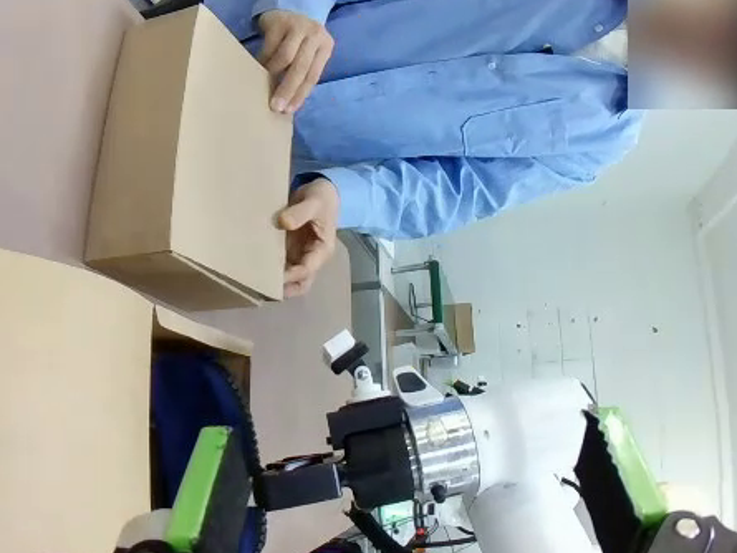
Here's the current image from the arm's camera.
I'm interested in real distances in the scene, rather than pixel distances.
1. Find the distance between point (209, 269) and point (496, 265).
362.1 centimetres.
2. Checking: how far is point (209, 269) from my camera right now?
48.8 centimetres.
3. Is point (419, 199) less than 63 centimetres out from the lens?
No.
